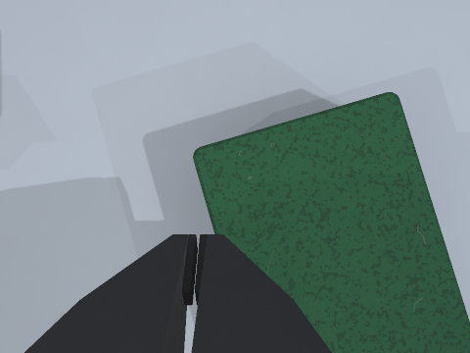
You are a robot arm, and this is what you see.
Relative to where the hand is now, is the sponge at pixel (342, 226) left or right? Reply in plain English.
In the photo, the sponge at pixel (342, 226) is found to the right of the gripper.
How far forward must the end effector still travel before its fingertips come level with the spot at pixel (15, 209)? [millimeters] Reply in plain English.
Moving straight along its axis, the tool tip reaches the level of the spot at pixel (15, 209) after 48 mm.
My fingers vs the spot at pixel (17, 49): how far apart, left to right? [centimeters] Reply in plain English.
Laterally, the spot at pixel (17, 49) lies away from the gripper tips by 7.9 cm left.
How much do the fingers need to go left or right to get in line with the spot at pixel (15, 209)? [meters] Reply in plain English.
Relative to the jaws, the side-to-side position of the spot at pixel (15, 209) is 0.077 m left.
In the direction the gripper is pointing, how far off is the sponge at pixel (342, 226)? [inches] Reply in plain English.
Along where the gripper points, the separation between its tips and the sponge at pixel (342, 226) is 0.8 in.
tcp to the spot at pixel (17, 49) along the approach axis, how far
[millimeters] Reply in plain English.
Projected onto the approach axis, the distance from the fingertips to the spot at pixel (17, 49) comes to 90 mm.
